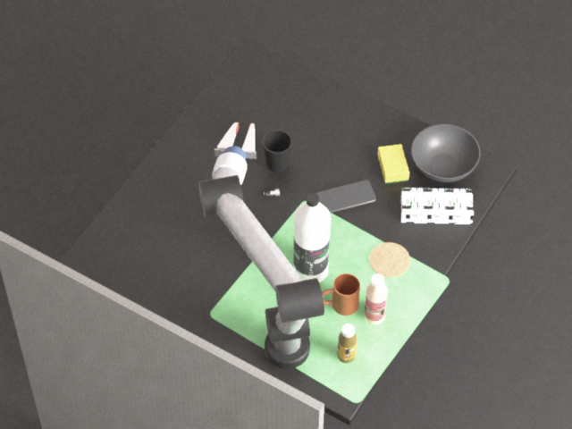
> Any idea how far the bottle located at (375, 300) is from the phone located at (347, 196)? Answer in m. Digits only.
0.41
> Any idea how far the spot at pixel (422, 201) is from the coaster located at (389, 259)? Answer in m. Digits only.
0.18
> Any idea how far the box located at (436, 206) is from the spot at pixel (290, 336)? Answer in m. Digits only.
0.60
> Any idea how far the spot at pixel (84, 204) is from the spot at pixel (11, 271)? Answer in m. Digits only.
1.16
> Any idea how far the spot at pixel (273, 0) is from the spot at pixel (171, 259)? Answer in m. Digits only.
1.63
